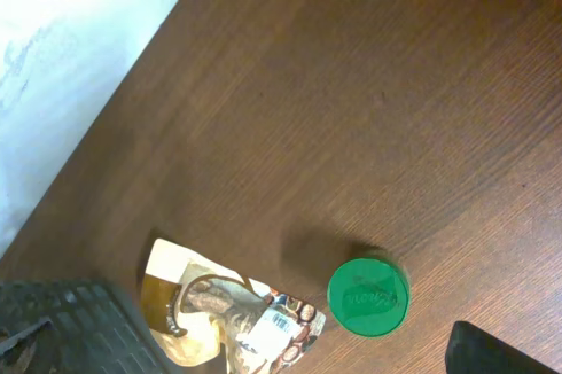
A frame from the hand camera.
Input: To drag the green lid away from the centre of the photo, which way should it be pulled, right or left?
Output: Right.
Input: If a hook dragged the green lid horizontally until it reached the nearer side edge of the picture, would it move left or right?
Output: Right.
